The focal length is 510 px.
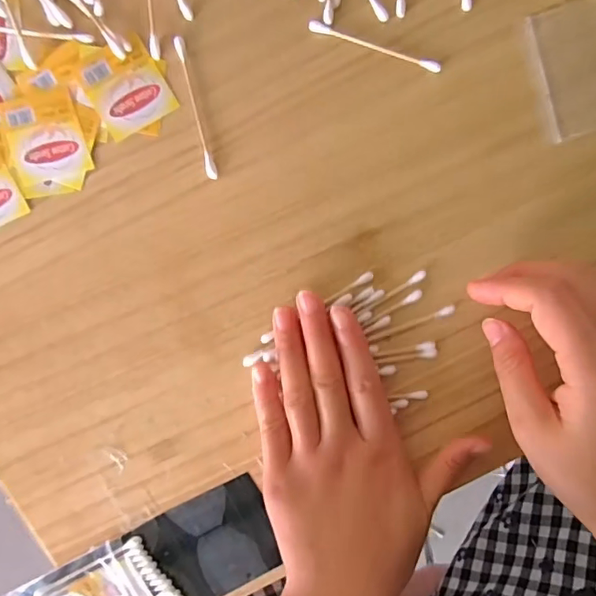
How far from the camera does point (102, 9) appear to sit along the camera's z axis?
0.29 meters

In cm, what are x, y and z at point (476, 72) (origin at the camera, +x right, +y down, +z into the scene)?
(9.8, -12.0, 27.0)

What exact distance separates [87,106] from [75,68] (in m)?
0.02

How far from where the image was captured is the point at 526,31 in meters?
0.27

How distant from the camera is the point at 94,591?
1.025 feet

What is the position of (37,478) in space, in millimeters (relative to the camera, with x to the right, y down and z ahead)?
(-143, 105, 316)

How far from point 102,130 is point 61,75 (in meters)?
0.03

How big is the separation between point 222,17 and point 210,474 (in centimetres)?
24.6

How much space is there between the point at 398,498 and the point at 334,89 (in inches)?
8.68

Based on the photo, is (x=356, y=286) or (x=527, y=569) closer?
(x=356, y=286)

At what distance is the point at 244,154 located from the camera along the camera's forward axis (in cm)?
28.8

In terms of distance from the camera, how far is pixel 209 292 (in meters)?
0.30

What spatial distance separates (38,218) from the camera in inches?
12.21

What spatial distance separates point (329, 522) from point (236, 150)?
0.658 feet

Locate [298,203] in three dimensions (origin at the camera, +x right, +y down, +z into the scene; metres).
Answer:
(0.004, -0.050, 0.285)

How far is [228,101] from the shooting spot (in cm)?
28.9

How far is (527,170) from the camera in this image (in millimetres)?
267

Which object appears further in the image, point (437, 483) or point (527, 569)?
point (527, 569)

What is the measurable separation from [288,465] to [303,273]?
105mm

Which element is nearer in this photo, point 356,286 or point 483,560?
point 356,286

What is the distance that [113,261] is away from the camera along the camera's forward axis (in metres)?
0.31
